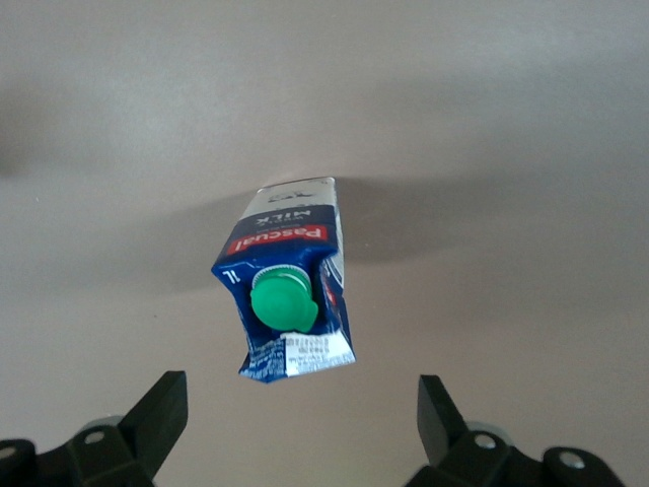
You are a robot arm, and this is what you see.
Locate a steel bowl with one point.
Not in this picture.

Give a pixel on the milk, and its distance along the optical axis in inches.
(289, 293), 8 inches

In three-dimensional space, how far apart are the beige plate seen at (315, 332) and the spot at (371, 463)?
No beige plate in this image.

